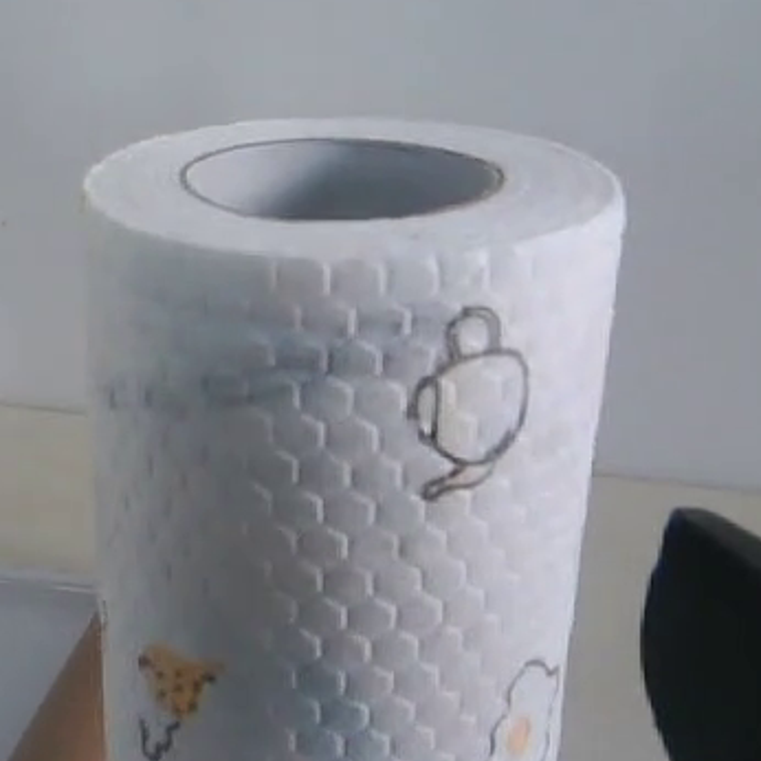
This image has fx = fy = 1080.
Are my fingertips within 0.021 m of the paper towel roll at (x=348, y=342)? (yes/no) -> No.
